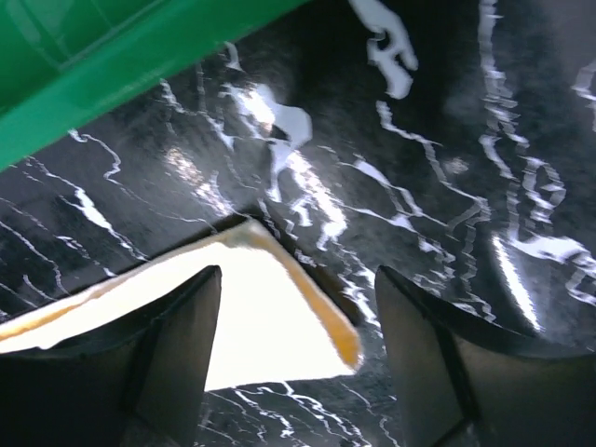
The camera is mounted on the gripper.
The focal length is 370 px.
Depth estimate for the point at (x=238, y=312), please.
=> 23.1 cm
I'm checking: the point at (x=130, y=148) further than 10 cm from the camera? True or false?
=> true
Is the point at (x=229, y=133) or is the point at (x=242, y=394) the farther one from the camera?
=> the point at (x=242, y=394)
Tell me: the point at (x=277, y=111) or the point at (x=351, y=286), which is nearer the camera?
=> the point at (x=277, y=111)
